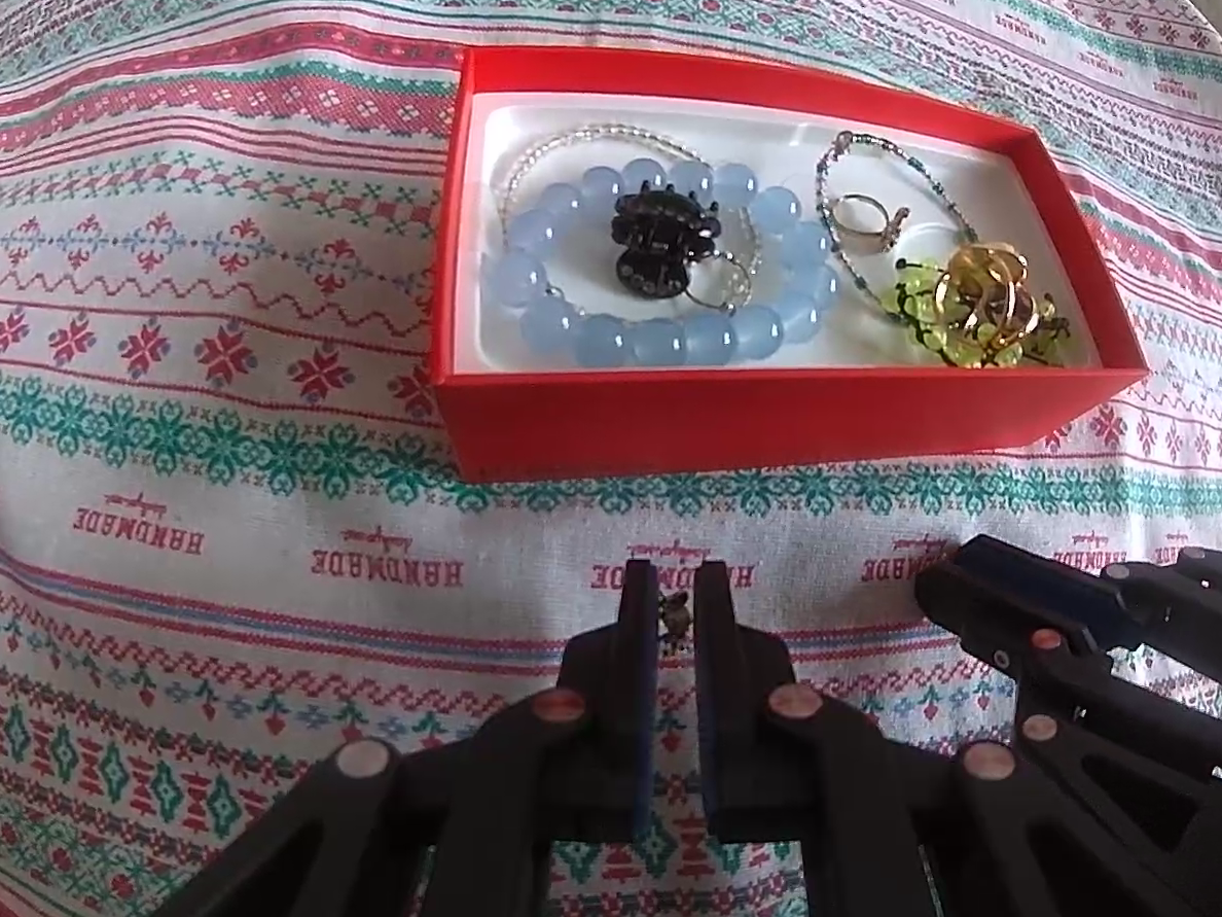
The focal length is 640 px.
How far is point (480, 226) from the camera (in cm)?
12.3
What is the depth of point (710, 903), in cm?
11.3
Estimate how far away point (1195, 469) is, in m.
0.205
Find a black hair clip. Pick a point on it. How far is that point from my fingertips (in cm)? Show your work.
Where the fingertips would meet: pixel (671, 588), depth ≈ 13.1 cm
Black hair clip: pixel (662, 244), depth ≈ 13.1 cm
Ahead = object depth − fingertip depth = 13.1 − 13.1 = 0.0 cm
Right of the fingertips ≈ -0.2 cm
Down from the fingertips ≈ -7.3 cm
Straight-line distance = √(ahead² + right² + down²) = √(0.0² + (-0.2)² + (-7.3)²) = 7.3 cm
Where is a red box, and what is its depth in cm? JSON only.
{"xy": [783, 417], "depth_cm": 12.8}
